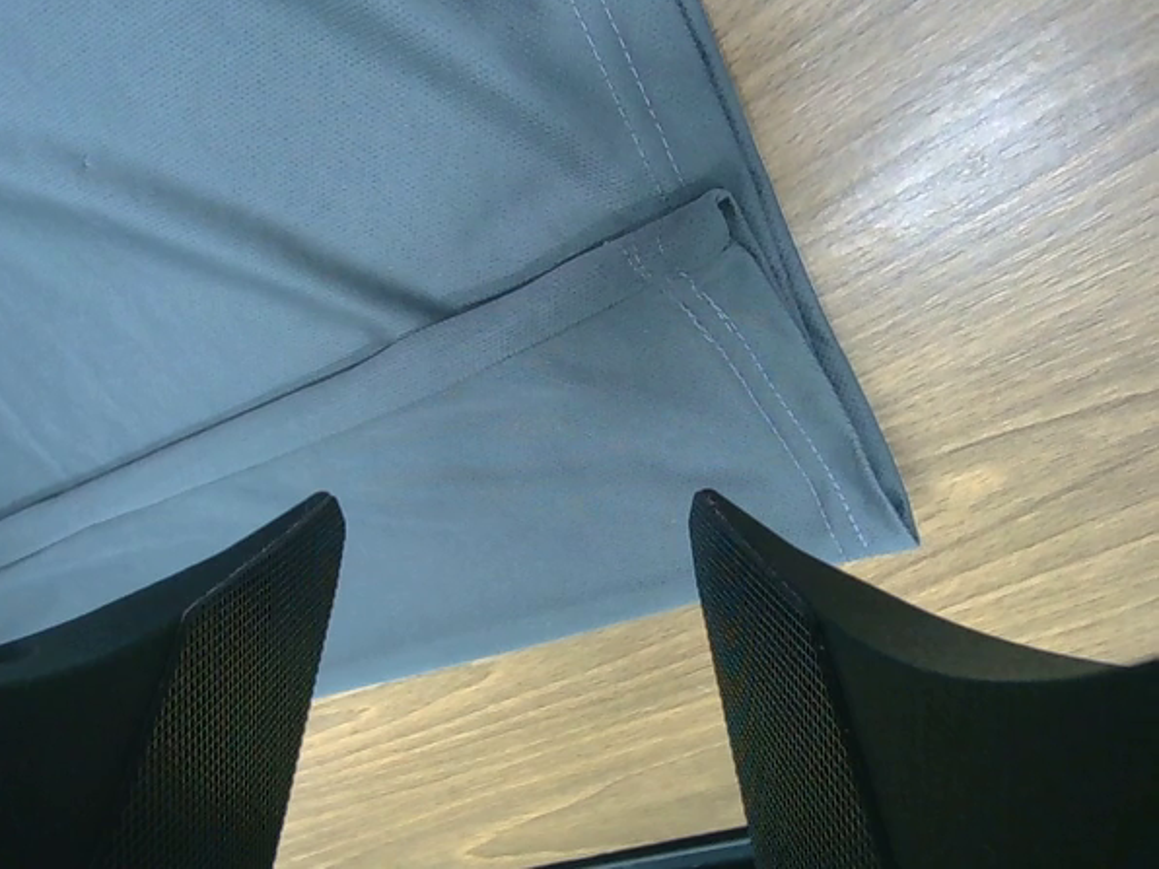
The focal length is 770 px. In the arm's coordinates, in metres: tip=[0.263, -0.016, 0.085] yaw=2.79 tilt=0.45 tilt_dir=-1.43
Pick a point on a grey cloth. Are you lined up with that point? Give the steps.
Grey cloth: pixel (401, 226)
Spot straight below the gripper: (575, 361)
Gap right in the image ≈ -0.048 m
Gap up in the image ≈ 0.035 m
Image right, in the arm's axes = (cos(yaw), sin(yaw)) = (cos(2.79), sin(2.79)) = (-0.939, 0.344)
Image up, in the arm's axes = (-sin(yaw), cos(yaw)) = (-0.344, -0.939)
Move = gap right × image right + gap up × image up = -0.048 × (-0.939, 0.344) + 0.035 × (-0.344, -0.939) = (0.033, -0.049) m
Target = tip + move = (0.263, -0.016) + (0.033, -0.049) = (0.296, -0.065) m
Distance to move = √(0.033² + (-0.049)²) = 0.059 m
Lined up (within 0.02 m)? 0.059 ≥ 0.02, so no
